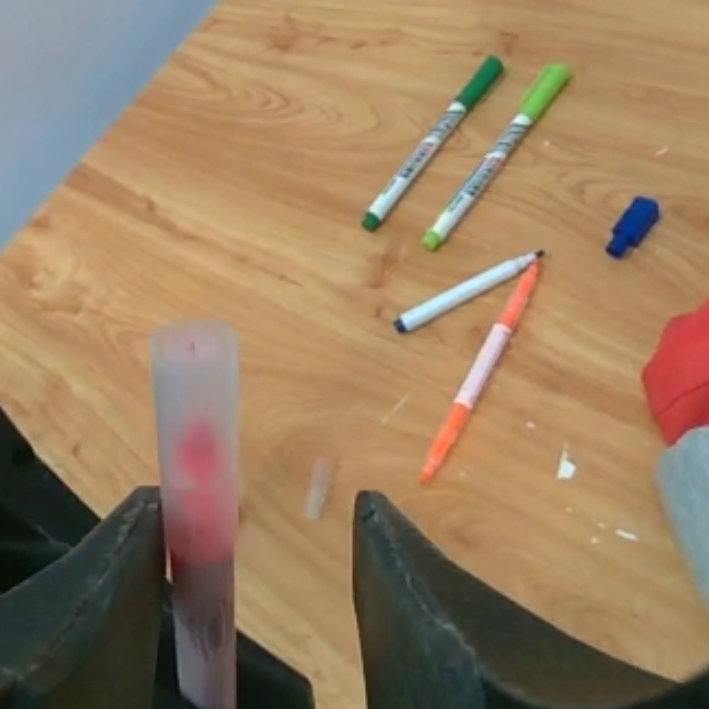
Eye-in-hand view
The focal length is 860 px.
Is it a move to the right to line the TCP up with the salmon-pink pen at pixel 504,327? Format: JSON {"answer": true}
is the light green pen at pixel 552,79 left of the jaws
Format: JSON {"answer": false}
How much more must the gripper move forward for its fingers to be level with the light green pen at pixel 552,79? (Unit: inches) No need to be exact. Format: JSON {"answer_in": 15}
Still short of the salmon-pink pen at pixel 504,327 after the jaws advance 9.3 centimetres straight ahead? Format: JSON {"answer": true}
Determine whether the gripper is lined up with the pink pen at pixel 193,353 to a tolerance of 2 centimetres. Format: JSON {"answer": false}
